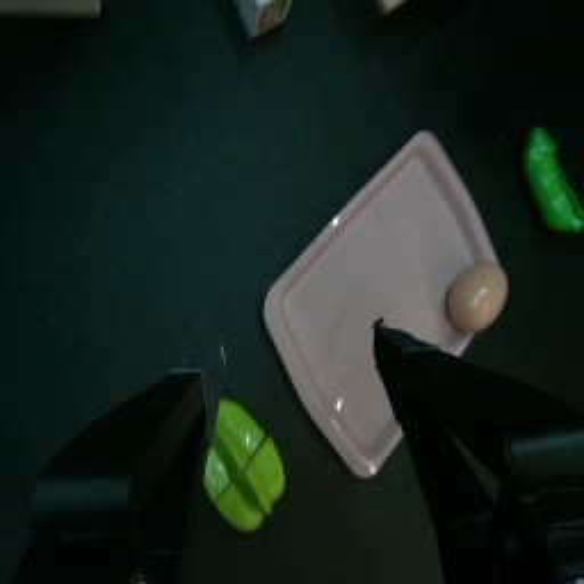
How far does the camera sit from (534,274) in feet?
1.330

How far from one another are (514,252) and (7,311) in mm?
486

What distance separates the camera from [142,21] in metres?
0.310

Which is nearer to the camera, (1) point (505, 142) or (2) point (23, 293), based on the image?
(2) point (23, 293)

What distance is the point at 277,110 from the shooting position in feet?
1.107

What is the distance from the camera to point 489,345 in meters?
0.385

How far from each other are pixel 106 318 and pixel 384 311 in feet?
0.820

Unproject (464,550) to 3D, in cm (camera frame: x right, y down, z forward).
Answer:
(4.8, 5.4, 9.9)

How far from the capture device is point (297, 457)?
0.322 metres

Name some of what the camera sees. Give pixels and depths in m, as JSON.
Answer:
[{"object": "pale round beige ball", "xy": [475, 293], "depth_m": 0.350}]

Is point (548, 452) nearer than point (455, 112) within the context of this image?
Yes

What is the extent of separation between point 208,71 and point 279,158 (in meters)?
0.086

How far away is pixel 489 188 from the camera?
396 millimetres

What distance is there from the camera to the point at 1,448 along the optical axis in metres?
0.260

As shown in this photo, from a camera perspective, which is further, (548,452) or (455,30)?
(455,30)

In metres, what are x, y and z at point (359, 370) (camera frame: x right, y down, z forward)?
(0.063, 0.054, 0.340)

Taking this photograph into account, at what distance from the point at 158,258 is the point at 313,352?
0.492 feet

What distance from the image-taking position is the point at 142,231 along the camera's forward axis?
0.986 ft
